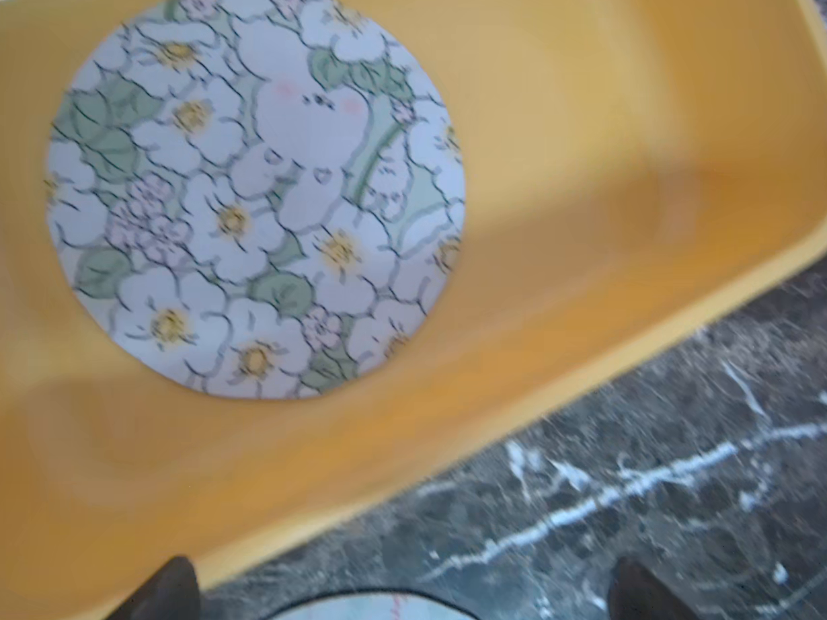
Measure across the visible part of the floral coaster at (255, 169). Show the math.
Real size: about 17.7 cm
Edge pixels: (45, 185), (464, 194)
Size in pixels = sqrt((464 - 45)^2 + (194 - 185)^2) = 419 px
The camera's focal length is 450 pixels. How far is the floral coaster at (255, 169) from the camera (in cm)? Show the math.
Depth = focal length * real size / size in pixels = 450 * 17.7 / 419 = 19.0 cm
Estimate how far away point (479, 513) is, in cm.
21.0
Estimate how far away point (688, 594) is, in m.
0.22
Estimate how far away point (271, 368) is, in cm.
19.3
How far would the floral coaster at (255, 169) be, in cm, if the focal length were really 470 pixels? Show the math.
Depth = focal length * real size / size in pixels = 470 * 17.7 / 419 = 19.9 cm
